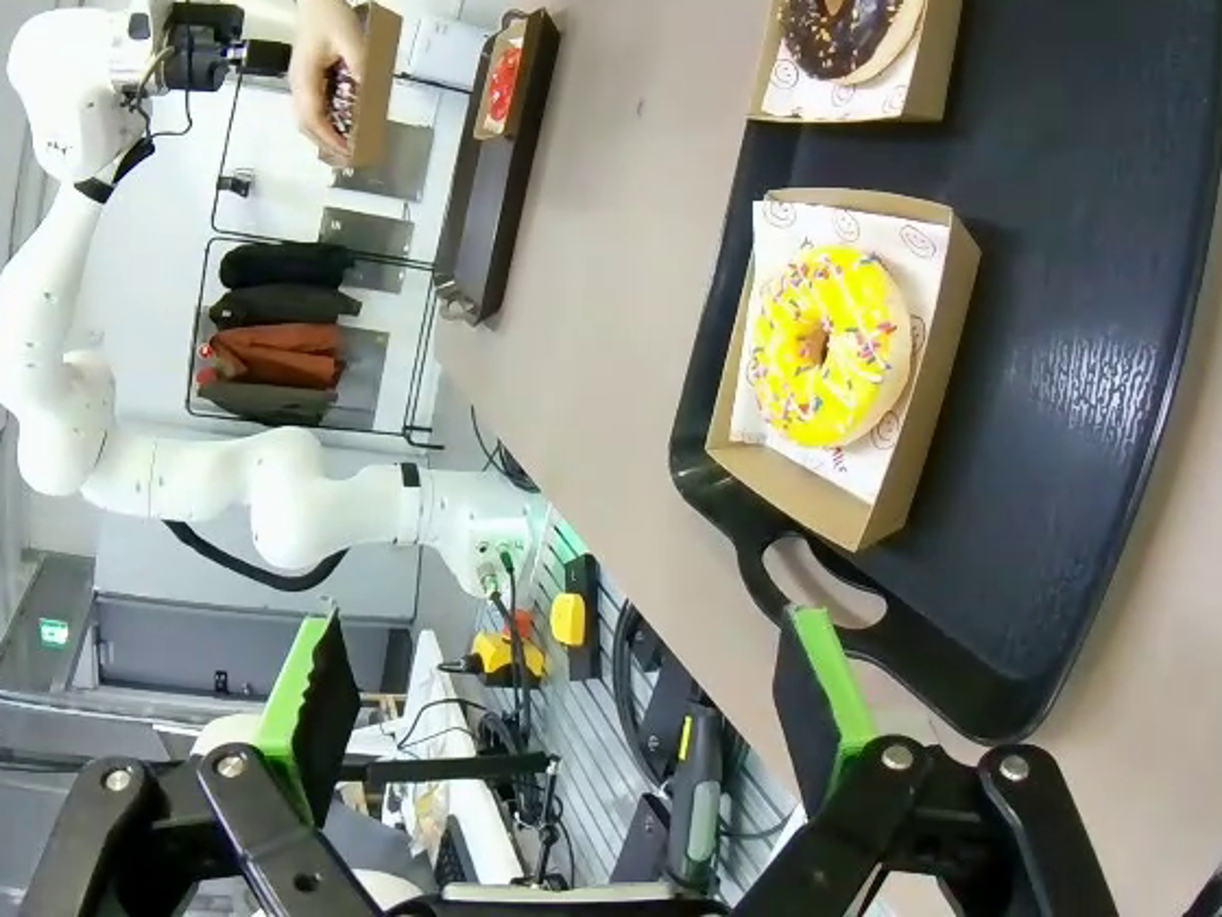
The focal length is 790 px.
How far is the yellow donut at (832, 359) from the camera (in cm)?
35.3
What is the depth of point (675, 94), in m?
0.573
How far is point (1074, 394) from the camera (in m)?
0.247
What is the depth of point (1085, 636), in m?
0.209
